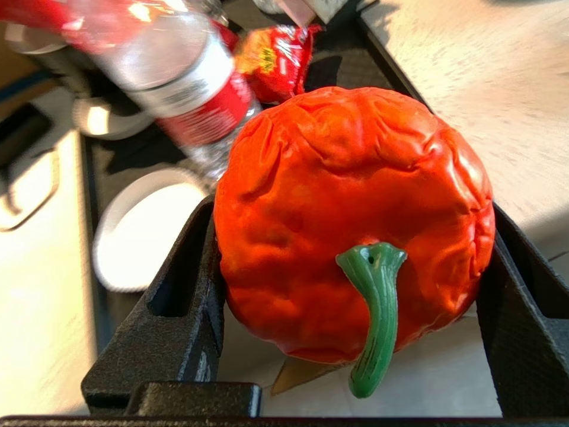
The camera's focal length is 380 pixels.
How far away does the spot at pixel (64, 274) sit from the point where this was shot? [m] Around 0.364 meters.
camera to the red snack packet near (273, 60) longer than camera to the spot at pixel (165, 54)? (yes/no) Yes.
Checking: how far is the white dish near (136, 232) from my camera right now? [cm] Depth: 36.5 centimeters.
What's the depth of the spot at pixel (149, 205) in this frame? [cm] Approximately 37.5 centimeters.
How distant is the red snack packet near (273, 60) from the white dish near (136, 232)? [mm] That's roughly 200 millimeters.
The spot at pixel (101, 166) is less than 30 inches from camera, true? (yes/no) Yes.
